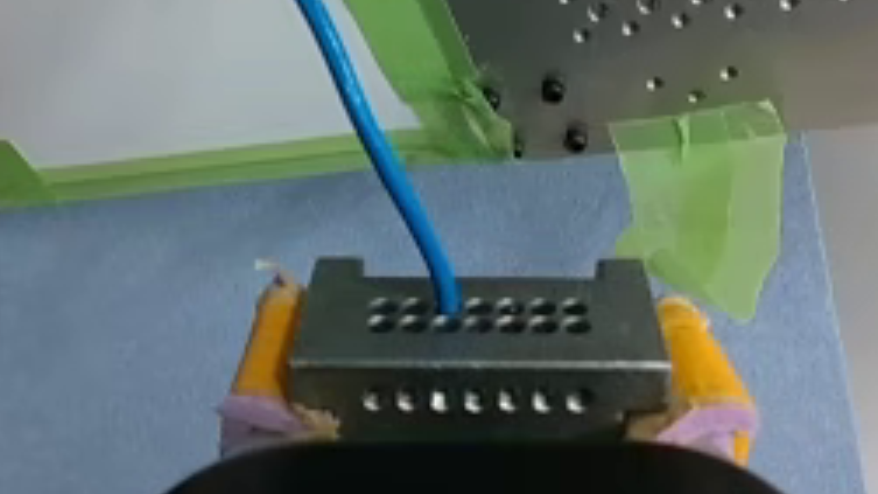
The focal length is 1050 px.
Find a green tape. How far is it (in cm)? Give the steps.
Location: (701, 159)
Edge pixels: (696, 114), (707, 299)
Size in pixels = sqrt((707 - 696)^2 + (299 - 114)^2) = 185 px
Actual size: about 7.9 cm
Distance from the camera = focal length * actual size / size in pixels = 1050 * 7.9 / 185 = 44.8 cm
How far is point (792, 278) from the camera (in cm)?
57.5
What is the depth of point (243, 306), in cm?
67.5
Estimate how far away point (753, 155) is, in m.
0.447
